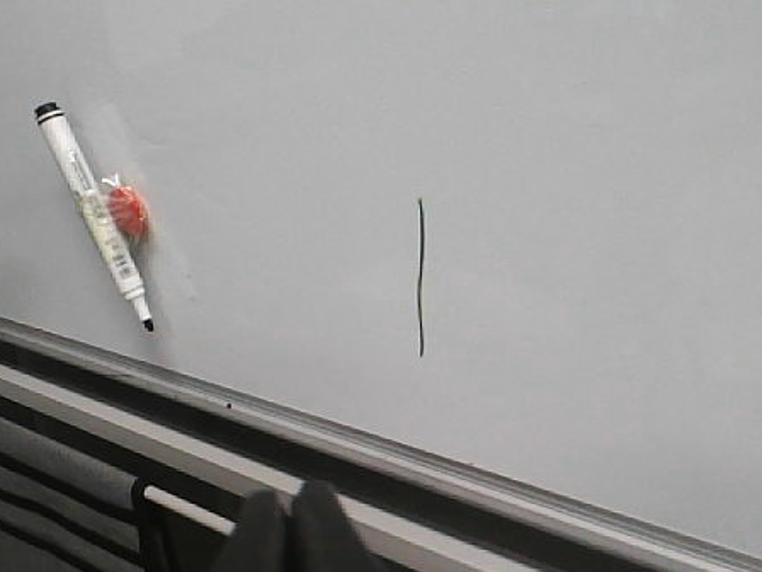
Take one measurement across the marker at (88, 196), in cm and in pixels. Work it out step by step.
True size ≈ 13.5 cm
Edge pixels: (43, 103), (152, 327)
Size in the image = √((152 − 43)² + (327 − 103)²) = 249 px
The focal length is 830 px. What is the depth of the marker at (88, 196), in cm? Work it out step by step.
Distance from the camera = focal length × true size / size in the image = 830 × 13.5 / 249 = 45.0 cm
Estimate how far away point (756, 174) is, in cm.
26.5
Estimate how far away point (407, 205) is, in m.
0.353
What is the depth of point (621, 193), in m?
0.294
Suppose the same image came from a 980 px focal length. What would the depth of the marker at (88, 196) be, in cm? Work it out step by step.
Distance from the camera = focal length × true size / size in the image = 980 × 13.5 / 249 = 53.1 cm
